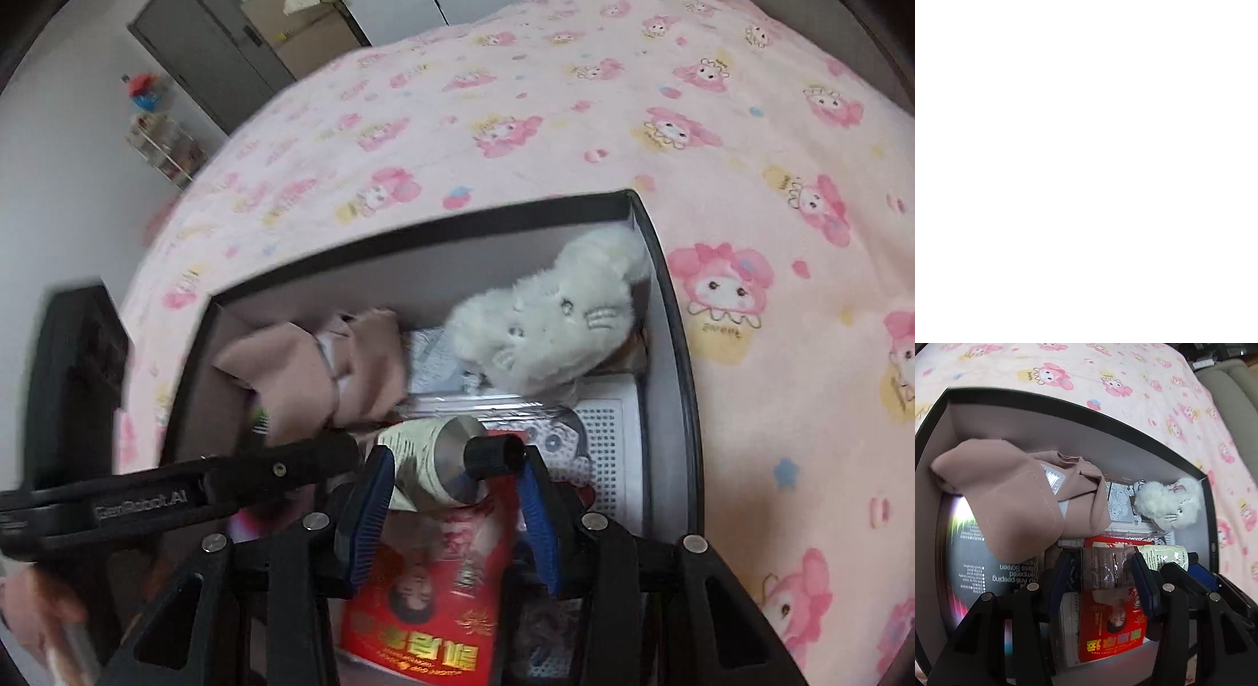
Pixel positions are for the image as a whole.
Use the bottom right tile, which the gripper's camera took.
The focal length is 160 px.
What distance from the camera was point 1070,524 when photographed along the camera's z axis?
132 mm

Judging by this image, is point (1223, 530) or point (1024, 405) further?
point (1223, 530)

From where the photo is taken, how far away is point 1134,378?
0.990ft

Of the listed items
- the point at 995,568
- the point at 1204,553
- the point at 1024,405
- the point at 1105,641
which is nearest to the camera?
the point at 1024,405

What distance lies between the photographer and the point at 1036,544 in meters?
0.119

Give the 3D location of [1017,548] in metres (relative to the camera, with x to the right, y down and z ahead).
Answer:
(-0.052, 0.025, 0.113)

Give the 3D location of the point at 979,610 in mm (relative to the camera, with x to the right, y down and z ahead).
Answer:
(-52, 45, 54)

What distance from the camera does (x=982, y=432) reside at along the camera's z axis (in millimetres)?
95

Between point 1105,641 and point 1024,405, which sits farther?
point 1105,641

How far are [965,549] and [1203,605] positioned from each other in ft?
0.526

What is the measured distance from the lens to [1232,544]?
0.287m

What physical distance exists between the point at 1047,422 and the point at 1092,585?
12.7 centimetres

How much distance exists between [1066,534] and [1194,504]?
145 mm

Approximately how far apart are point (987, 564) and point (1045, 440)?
0.349ft

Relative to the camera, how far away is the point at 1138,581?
0.094 meters

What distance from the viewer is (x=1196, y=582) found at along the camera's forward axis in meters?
0.091

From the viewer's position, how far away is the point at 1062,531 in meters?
0.128
